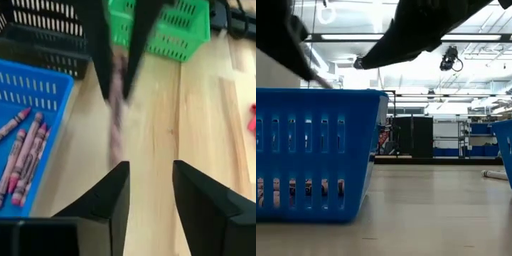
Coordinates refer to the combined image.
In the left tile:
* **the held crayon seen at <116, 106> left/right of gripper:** left
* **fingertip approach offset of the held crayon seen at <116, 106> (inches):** 2.2
